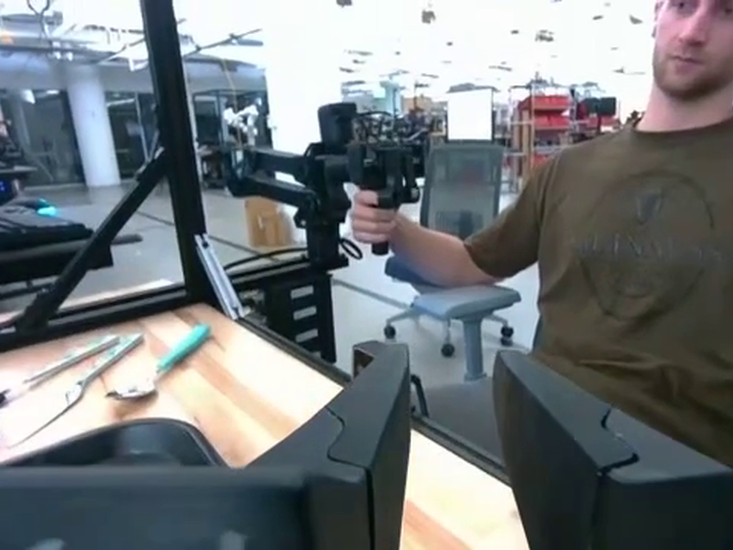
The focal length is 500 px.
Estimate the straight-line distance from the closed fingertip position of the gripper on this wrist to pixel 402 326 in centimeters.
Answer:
257.7

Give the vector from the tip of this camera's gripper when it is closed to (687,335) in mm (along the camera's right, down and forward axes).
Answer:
(320, 44, 384)

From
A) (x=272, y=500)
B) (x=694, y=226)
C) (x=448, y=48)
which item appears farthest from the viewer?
(x=448, y=48)

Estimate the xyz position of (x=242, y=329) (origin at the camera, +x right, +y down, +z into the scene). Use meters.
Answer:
(-0.160, 0.071, 0.657)

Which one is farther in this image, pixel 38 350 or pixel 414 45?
pixel 414 45

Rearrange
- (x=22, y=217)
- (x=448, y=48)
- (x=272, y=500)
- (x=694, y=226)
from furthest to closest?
(x=448, y=48) → (x=22, y=217) → (x=694, y=226) → (x=272, y=500)

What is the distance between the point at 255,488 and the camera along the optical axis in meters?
0.04

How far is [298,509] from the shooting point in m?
0.04

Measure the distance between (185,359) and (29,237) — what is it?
1.779 ft

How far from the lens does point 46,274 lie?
909 mm

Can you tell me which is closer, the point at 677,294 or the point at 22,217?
the point at 677,294

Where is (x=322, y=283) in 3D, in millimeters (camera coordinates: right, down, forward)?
(-75, 15, 891)

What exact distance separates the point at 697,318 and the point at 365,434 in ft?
1.78

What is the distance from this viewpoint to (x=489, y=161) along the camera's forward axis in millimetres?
2512

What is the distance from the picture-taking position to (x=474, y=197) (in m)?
2.53

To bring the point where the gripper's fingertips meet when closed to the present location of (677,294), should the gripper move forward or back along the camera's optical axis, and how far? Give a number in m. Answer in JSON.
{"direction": "forward", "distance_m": 0.386}

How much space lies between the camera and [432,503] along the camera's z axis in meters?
0.33

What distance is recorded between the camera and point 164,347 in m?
0.62

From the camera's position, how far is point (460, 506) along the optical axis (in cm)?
32.5

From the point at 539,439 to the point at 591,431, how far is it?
12 millimetres

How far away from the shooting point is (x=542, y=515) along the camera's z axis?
7.5cm

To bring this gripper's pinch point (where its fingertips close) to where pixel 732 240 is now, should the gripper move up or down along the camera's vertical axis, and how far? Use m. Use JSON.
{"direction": "up", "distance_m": 0.054}

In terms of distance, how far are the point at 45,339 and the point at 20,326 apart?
31 millimetres

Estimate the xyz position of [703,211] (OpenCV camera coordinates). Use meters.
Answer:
(0.349, -0.066, 0.482)

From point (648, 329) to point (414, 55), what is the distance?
404.1cm

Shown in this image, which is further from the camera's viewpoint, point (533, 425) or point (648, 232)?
point (648, 232)

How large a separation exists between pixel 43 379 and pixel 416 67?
4.08m
